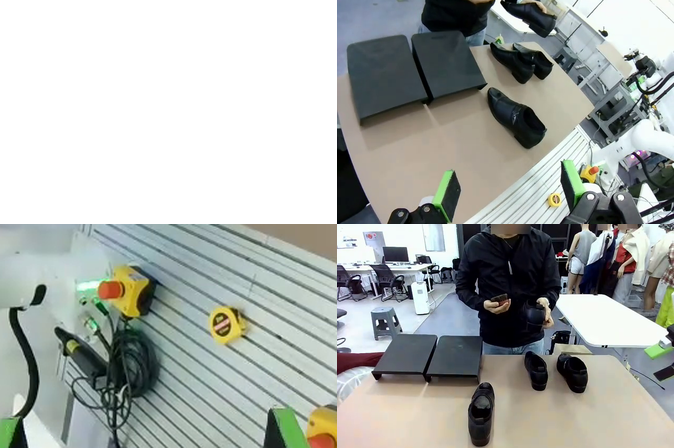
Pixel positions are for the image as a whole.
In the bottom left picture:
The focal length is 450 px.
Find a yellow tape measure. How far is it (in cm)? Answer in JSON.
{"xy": [227, 322], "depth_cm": 71.8}
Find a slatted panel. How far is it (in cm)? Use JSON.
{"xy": [301, 359], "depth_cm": 63.2}
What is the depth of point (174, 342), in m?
0.853
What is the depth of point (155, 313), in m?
0.887
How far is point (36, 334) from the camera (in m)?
2.265
